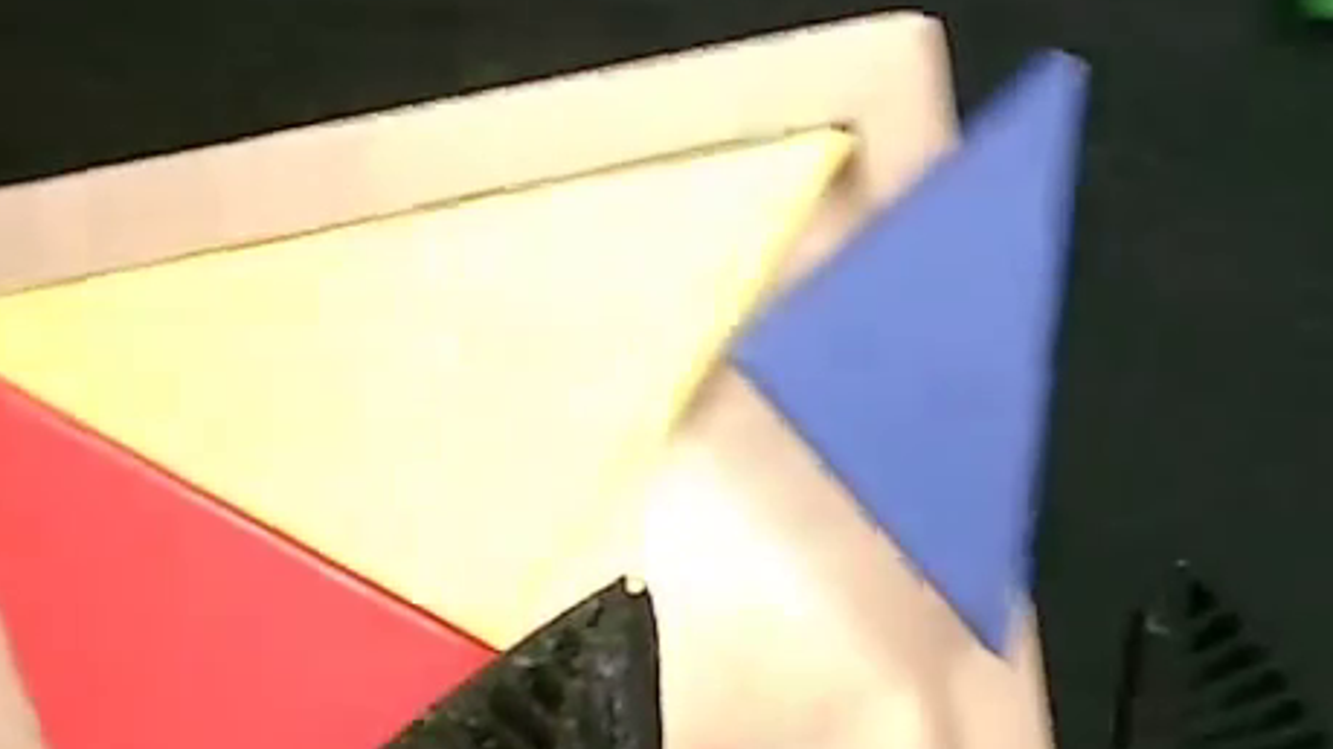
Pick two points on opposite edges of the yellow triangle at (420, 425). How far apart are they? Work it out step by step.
Actual size ≈ 5.0 cm
Endpoints: (378, 221), (462, 628)
Apparent size = √((462 − 378)² + (628 − 221)²) = 416 px
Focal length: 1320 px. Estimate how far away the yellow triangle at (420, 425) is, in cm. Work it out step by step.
Depth = focal length × actual size / apparent size = 1320 × 5.0 / 416 = 15.9 cm
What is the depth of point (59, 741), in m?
0.156
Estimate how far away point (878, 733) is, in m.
0.184
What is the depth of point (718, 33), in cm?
15.1
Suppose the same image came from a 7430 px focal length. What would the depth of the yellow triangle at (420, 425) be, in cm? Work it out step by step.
Depth = focal length × actual size / apparent size = 7430 × 5.0 / 416 = 89.3 cm
